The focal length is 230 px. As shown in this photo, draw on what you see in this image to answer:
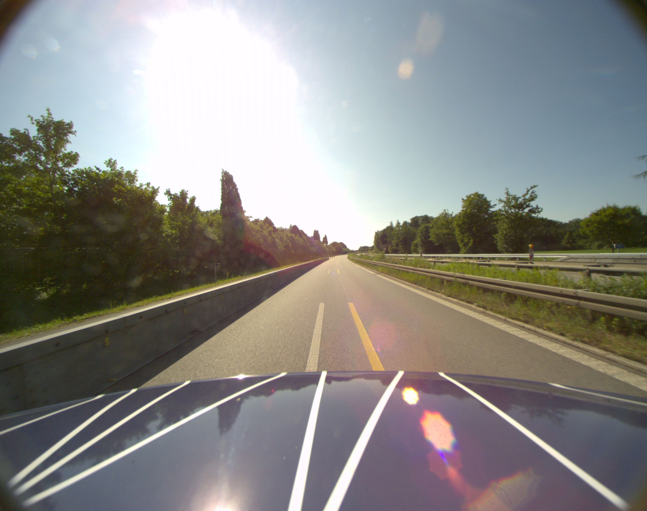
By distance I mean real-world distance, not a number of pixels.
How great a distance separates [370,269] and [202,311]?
729 inches

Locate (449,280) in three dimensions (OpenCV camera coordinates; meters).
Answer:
(4.60, 0.84, 8.36)

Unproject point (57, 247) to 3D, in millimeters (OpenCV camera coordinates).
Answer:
(-13023, -522, 11057)

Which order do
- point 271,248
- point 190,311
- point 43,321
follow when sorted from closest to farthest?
point 190,311
point 43,321
point 271,248

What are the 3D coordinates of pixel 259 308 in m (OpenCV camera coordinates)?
(-2.14, 1.63, 7.43)

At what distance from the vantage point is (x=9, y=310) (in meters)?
8.44

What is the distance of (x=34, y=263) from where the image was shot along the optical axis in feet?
40.5

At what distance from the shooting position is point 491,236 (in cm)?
2959

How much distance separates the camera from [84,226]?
11.7 m

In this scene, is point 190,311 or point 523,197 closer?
point 190,311

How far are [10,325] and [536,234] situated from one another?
127 feet

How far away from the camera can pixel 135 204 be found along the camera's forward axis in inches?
525

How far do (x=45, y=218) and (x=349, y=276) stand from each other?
58.2 ft

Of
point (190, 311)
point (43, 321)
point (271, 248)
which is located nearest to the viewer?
point (190, 311)

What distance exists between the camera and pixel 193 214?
21468 mm

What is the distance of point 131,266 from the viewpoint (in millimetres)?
14518

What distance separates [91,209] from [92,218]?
0.48 meters

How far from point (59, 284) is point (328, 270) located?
18.1 m

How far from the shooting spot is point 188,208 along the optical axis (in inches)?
855

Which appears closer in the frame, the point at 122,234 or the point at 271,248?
the point at 122,234

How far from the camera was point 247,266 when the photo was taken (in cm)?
3177

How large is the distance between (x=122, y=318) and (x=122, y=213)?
808cm

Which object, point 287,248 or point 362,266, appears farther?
point 287,248
